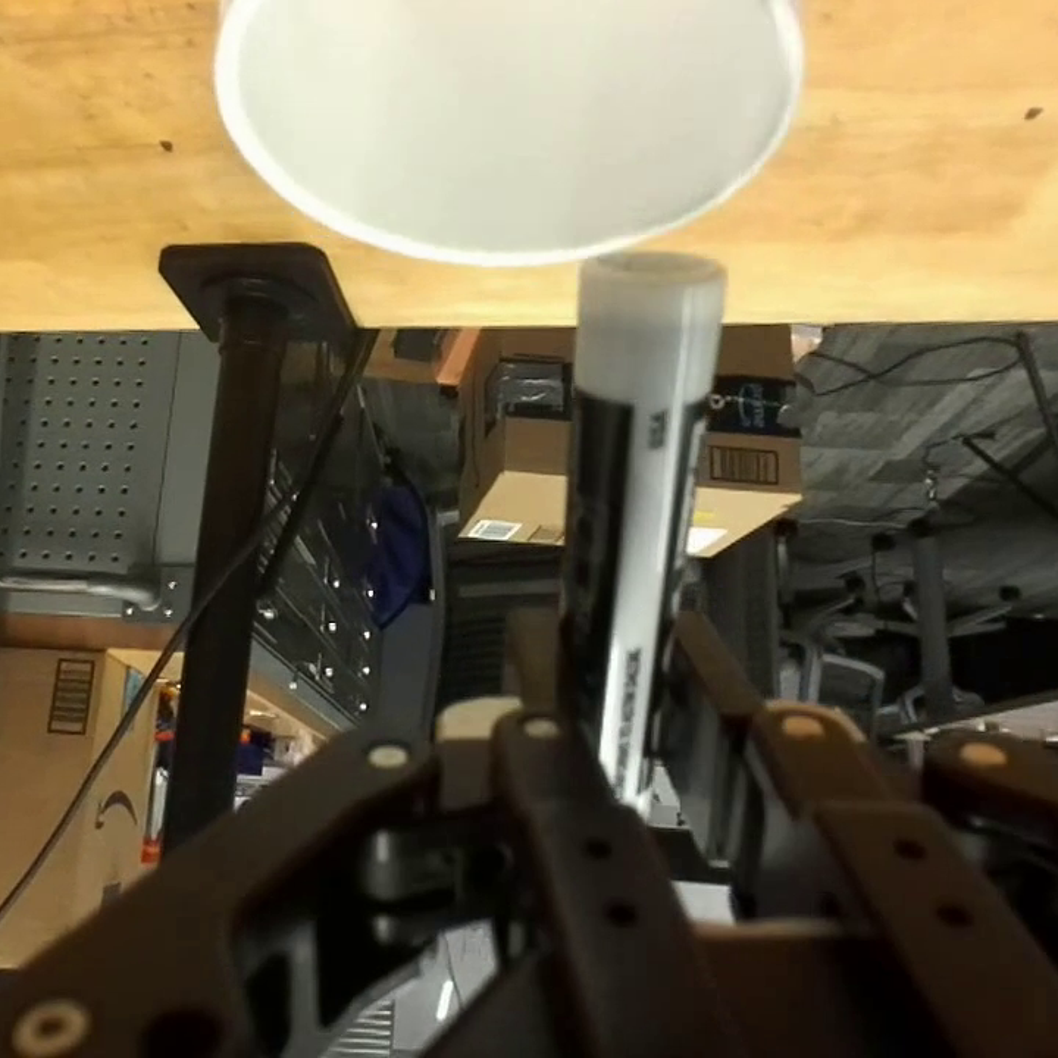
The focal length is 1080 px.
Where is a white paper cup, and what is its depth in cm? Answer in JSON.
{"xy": [507, 134], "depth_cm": 20.6}
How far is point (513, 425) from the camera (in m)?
1.160
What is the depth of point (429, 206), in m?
0.207
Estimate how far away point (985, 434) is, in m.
2.904
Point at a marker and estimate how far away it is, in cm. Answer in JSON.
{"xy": [639, 384], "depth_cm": 12.8}
